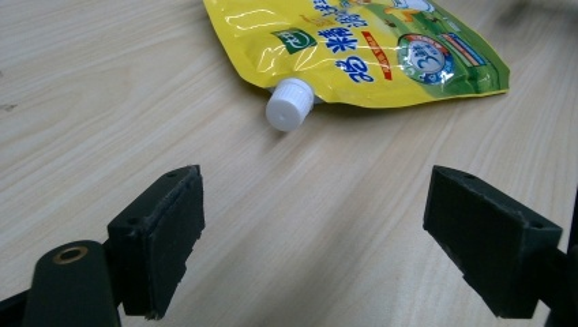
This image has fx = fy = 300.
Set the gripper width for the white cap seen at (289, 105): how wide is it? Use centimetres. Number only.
1.8
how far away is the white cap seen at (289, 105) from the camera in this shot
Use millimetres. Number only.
141
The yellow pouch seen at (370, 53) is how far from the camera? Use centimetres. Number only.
18.6
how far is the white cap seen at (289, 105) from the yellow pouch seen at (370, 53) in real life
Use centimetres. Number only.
8.0
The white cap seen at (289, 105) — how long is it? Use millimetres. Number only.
28
